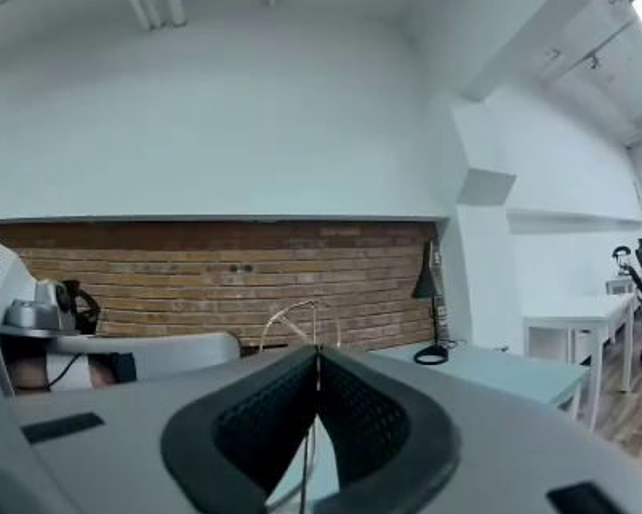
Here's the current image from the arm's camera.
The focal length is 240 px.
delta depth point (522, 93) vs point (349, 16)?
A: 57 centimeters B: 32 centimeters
B
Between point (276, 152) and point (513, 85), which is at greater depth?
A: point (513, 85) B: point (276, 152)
A
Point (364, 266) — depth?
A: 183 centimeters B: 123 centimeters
B
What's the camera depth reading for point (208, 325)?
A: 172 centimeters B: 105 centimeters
B
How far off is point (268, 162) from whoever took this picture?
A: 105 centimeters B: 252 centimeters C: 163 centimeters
A
